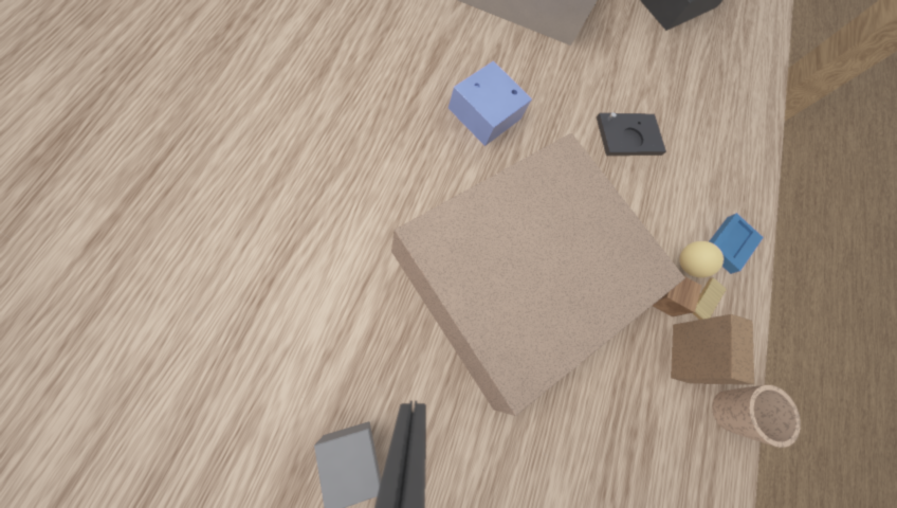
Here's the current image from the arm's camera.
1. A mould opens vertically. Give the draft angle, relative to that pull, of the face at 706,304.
89°.
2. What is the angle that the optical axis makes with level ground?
70°.
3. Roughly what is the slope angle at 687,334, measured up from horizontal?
90°.
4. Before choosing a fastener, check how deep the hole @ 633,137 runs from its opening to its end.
4 millimetres.
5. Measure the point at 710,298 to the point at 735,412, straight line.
127 millimetres.
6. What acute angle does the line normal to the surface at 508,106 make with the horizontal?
90°.
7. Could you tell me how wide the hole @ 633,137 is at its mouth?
30 millimetres.
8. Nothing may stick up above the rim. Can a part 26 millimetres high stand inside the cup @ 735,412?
Yes.
